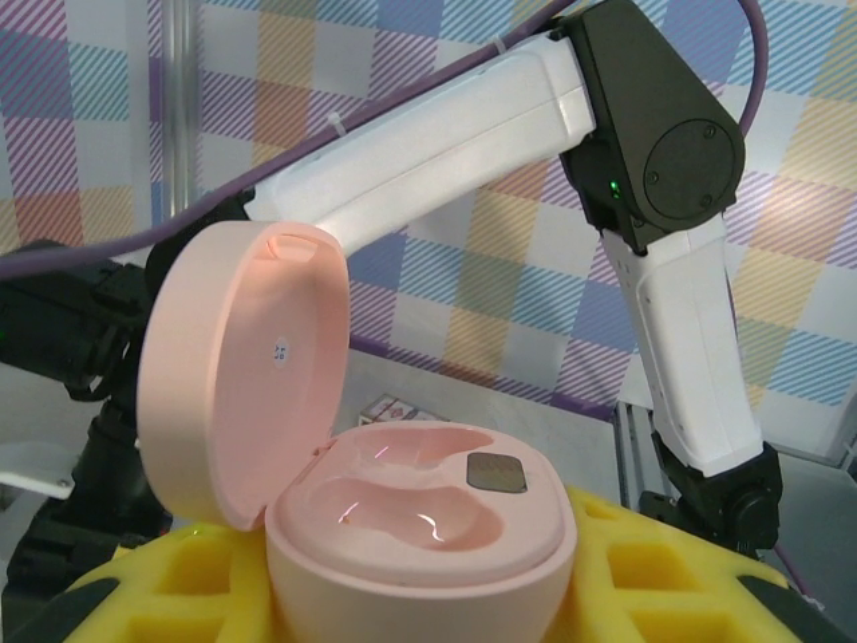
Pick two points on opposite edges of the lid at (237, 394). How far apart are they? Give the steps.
Physical size ≈ 3.7 cm
Edges: (212, 522), (271, 224)
Size in the image = √((271 - 212)² + (522 - 224)²) = 304 px
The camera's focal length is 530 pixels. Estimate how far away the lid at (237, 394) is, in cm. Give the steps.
Depth = focal length · physical size / size in the image = 530 · 3.7 / 304 = 6.5 cm
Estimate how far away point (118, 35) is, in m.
0.683
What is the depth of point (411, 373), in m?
0.732
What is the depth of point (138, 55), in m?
0.722
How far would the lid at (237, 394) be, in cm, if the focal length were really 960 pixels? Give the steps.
Depth = focal length · physical size / size in the image = 960 · 3.7 / 304 = 11.7 cm
